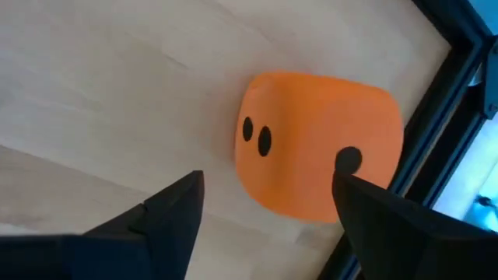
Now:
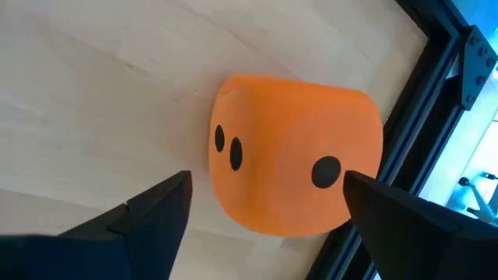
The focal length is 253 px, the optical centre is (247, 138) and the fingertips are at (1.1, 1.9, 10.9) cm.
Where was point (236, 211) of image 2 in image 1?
[262, 195]
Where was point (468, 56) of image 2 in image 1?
[491, 65]
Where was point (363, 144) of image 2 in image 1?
[385, 137]
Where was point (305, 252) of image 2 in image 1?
[320, 249]
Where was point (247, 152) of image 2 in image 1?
[275, 139]
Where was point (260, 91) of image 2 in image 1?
[290, 84]
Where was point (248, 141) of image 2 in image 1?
[277, 130]
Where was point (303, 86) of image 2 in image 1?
[331, 81]
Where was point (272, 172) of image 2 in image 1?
[299, 158]
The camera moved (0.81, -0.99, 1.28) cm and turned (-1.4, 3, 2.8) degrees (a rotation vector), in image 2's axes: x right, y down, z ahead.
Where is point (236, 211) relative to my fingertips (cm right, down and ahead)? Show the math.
Same point in image 1: (262, 195)
Lens distortion: small
Without the rotation = (262, 195) rotated by (1.4, -3, -2.8) degrees = (251, 188)
Shift in y = 188 - 211 = -23 px
Pixels from centre = 188 - 138 = 50 px
Depth = (focal length * move down - pixels from centre * move ahead) / shift = (253 * (-0.99) - 50 * 1.28) / (-23) = (-250.47 - 64) / (-23) = -314.47 / (-23) = 13.7 cm
Right of the camera = (x - centre x) * depth / focal length = (236 - 247) * 13.7 / 253 = -0.6 cm
Down from the camera = (y - centre y) * depth / focal length = (211 - 138) * 13.7 / 253 = 4.0 cm
From the fingertips = (right, down, depth) - fingertips = (-0.6, 4.0, 13.7) - (1.1, 1.9, 10.9) = (-1.7, 2.1, 2.8) cm
Between the fingers? no
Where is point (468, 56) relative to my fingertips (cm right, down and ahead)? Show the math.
Same point in image 1: (491, 65)
Lens distortion: small
Without the rotation = (491, 65) rotated by (1.4, -3, -2.8) degrees = (465, 51)
Shift in y = 51 - 56 = -5 px, too small to triangulate
Depth by eye: about 23.7 cm
Right of the camera: about 20.9 cm
Down from the camera: about -7.8 cm
From the fingertips = (right, down, depth) - fingertips = (20.9, -7.8, 23.7) - (1.1, 1.9, 10.9) = (19.8, -9.7, 12.8) cm
Between the fingers? no
